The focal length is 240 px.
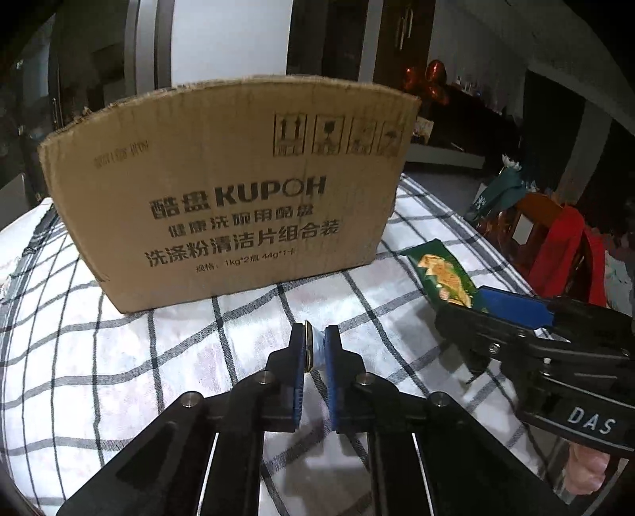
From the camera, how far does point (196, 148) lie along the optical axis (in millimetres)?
97

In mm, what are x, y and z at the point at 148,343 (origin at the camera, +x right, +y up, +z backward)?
(-124, -55, -145)

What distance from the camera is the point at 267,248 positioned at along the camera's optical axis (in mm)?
163

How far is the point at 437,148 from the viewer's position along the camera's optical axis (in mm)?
2153

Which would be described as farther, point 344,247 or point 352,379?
point 344,247

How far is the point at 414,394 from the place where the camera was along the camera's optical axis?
0.458 ft

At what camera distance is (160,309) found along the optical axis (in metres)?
0.167

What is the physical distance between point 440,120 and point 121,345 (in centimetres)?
305.4

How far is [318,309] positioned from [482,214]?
45.7 cm

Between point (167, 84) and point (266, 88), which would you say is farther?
point (167, 84)

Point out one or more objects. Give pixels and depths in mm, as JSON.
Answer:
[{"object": "brown KUPOH cardboard box", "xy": [237, 198], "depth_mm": 127}]

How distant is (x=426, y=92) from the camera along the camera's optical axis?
178.0 centimetres

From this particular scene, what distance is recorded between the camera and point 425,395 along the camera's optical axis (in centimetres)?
13.8

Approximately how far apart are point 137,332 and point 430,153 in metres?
2.756

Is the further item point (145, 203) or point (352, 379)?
point (145, 203)

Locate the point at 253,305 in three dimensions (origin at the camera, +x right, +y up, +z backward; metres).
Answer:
(-0.047, -0.027, -0.182)

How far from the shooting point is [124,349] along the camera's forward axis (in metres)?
0.137

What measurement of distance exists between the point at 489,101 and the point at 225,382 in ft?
13.272
